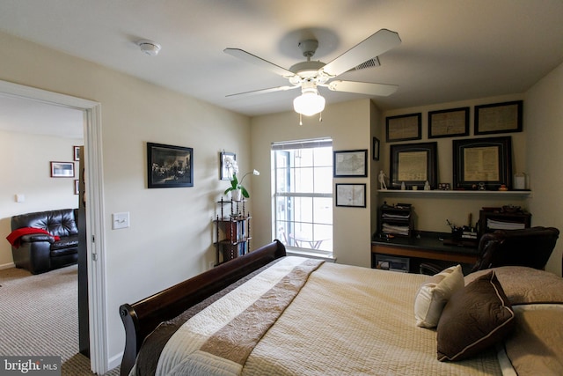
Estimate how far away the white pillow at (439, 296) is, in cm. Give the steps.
Edges: (458, 264), (417, 326)
Actual size ≈ 39.9 cm
Apparent size = sqrt((458 - 417)^2 + (326 - 264)^2) = 74 px
Focal length ≈ 250 px
Depth = focal length * actual size / apparent size = 250 * 39.9 / 74 = 134.8 cm
